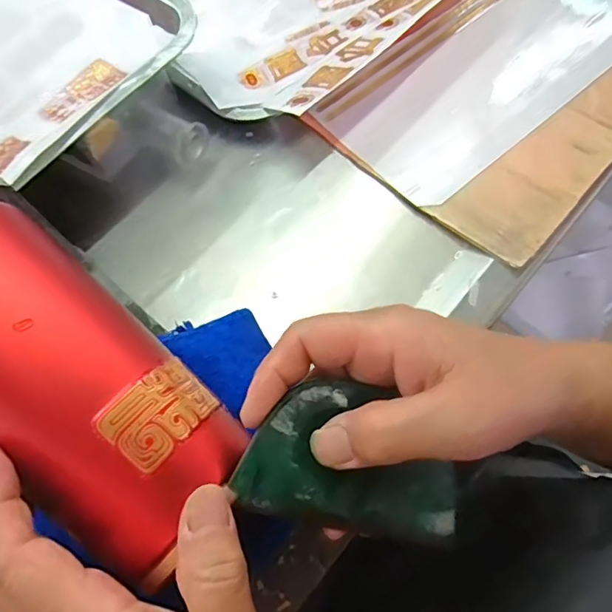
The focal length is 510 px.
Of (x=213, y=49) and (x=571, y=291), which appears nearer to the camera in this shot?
(x=213, y=49)

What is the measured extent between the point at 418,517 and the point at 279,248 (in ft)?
0.644

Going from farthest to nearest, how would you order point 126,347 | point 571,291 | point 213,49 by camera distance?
point 571,291 → point 213,49 → point 126,347

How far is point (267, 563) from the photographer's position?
0.265m

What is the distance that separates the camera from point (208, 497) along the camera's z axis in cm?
18.7

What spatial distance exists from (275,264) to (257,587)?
0.191 meters

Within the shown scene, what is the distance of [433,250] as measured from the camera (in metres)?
0.340

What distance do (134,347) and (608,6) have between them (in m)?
0.426

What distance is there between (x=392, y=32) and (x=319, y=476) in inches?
12.32

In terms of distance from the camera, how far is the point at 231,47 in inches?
16.12

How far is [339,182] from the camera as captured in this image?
1.181 feet

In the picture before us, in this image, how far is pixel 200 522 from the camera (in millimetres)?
183

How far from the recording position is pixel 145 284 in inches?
13.62

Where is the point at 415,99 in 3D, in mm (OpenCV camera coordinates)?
(82, -154, 384)

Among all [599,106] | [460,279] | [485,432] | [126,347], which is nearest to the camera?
[485,432]

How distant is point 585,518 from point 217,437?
16.9cm

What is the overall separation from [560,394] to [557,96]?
25.6cm

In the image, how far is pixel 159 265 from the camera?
1.157 feet

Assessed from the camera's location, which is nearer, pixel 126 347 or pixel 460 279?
pixel 126 347

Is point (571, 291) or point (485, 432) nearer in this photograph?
point (485, 432)

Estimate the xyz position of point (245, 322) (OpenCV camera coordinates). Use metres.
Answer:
(-0.037, 0.010, 0.314)

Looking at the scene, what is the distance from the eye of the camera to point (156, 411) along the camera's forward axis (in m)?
0.202

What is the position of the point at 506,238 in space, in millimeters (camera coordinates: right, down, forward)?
(129, -43, 329)
